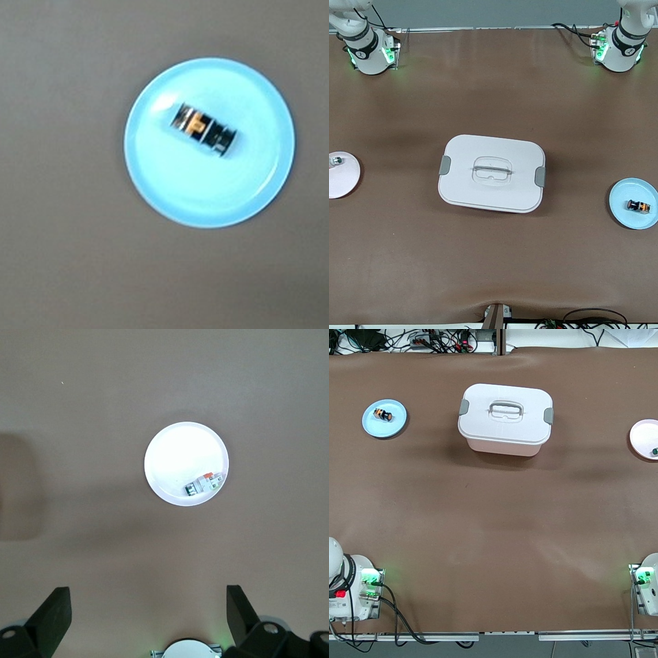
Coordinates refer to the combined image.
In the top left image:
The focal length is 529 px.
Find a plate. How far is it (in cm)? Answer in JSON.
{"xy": [208, 195], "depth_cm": 59.4}
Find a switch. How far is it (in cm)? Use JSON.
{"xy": [206, 128], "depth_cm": 55.9}
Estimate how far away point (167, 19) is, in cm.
58.6
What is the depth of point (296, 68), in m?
0.581
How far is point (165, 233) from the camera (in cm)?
60.7
